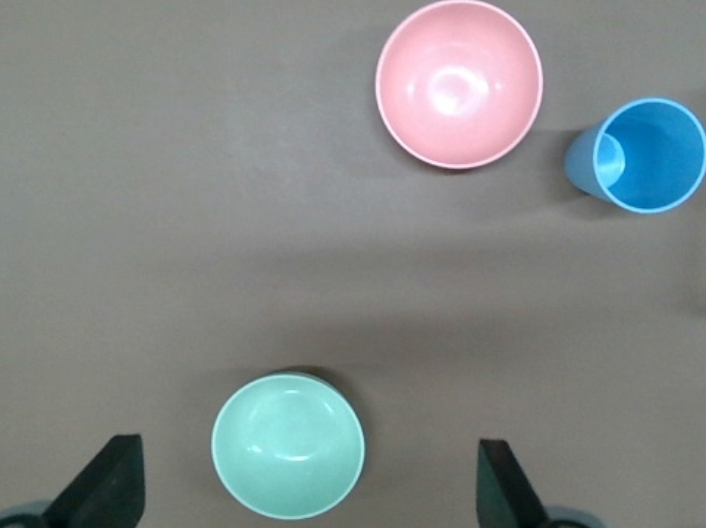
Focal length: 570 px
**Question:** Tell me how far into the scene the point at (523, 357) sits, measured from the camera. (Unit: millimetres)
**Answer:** 541 millimetres

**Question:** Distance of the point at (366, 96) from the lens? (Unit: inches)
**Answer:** 20.1 inches

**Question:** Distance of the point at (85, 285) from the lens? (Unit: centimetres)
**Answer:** 54.5 centimetres

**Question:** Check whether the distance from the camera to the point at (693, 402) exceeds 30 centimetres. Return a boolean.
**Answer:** true

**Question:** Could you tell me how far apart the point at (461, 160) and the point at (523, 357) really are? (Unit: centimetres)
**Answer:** 19.8 centimetres

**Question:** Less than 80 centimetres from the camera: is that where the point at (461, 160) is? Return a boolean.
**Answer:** true

